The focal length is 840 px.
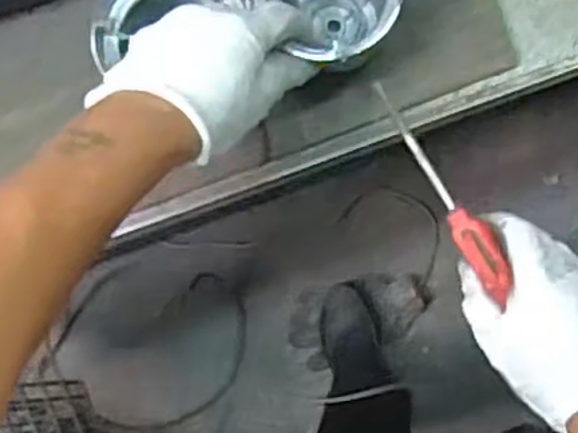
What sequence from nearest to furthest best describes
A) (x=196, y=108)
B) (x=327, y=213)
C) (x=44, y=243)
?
(x=44, y=243) < (x=196, y=108) < (x=327, y=213)

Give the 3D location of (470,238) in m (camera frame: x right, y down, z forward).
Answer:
(0.103, 0.012, 0.466)

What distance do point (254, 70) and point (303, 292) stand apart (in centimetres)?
91.2

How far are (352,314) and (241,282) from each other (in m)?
0.196

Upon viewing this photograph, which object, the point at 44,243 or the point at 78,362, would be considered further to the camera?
the point at 78,362

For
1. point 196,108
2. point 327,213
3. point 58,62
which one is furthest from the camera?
point 327,213

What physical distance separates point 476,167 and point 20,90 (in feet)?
3.048

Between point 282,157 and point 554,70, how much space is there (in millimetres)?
196

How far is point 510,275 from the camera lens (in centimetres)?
46.8

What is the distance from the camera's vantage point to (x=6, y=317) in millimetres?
346

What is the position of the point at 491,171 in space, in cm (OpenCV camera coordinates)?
(34.3, -7.7, 138.8)

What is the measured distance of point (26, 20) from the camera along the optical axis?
2.001ft

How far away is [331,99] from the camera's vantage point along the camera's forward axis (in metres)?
0.583

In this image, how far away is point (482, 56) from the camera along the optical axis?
58.3 centimetres

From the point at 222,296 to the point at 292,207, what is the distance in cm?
18.0

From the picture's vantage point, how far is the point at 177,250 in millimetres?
1354

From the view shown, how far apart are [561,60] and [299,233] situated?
81.2cm

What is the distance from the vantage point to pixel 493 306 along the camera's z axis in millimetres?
479

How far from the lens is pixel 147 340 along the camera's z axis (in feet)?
4.439

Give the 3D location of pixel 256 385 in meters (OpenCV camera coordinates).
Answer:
(-0.049, 0.271, 1.354)

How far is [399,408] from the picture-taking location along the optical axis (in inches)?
46.69

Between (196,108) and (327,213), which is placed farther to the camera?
(327,213)

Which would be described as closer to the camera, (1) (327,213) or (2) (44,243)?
(2) (44,243)
